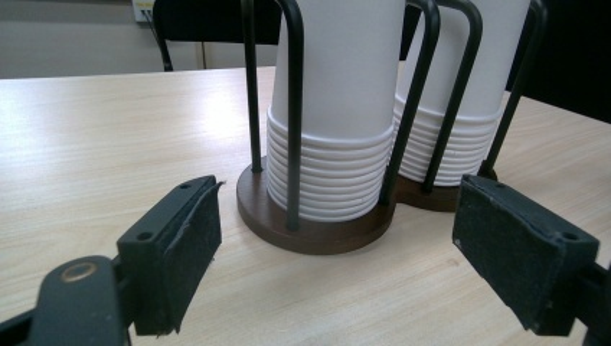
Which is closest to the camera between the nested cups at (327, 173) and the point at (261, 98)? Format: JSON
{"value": "nested cups at (327, 173)"}
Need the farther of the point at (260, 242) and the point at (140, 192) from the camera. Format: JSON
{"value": "point at (140, 192)"}
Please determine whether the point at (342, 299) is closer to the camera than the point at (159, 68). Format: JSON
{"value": true}
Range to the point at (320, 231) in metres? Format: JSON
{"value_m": 0.180}
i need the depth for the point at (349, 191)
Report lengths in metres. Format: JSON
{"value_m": 0.176}
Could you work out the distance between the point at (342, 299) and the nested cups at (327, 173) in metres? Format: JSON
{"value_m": 0.063}
